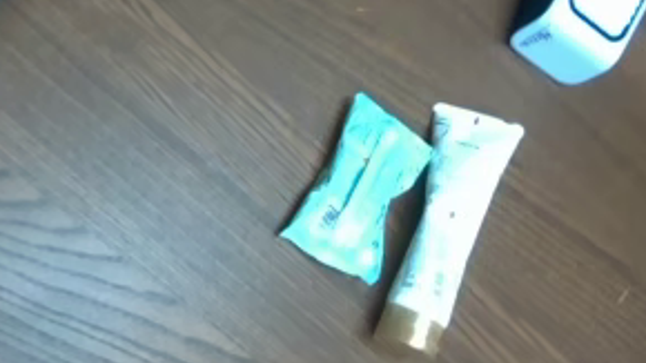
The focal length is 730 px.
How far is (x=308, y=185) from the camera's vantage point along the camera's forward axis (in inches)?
21.93

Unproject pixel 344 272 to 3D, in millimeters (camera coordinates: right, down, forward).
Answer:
(15, 68, 562)

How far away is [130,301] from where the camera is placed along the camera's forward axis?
48.1 cm

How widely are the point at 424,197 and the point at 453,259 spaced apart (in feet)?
0.173

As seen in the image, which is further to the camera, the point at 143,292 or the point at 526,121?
the point at 526,121

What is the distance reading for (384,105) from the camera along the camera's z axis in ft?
1.975

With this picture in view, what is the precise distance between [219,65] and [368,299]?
21.2cm

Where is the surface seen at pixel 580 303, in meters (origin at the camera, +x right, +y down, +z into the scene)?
(0.232, 0.110, 0.683)

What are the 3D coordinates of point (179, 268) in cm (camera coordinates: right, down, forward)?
(-9.9, 5.9, 49.9)

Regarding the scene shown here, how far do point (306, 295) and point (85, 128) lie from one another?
7.89 inches

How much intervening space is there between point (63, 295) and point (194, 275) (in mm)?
89

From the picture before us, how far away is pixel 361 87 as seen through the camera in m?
0.593

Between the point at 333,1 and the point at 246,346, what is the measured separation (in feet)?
0.921

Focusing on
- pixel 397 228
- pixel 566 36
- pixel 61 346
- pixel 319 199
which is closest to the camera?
pixel 61 346

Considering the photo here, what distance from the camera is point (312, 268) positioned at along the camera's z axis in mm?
550

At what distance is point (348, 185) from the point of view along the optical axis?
1.788 ft

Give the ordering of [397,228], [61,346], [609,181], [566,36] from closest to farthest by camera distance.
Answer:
[61,346]
[397,228]
[566,36]
[609,181]

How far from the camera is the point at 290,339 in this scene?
53.5 cm

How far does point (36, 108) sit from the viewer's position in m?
0.463

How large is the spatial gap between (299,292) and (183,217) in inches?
4.11

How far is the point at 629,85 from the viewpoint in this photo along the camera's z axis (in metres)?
0.761

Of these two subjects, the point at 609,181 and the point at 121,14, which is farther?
the point at 609,181

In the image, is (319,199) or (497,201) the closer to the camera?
(319,199)
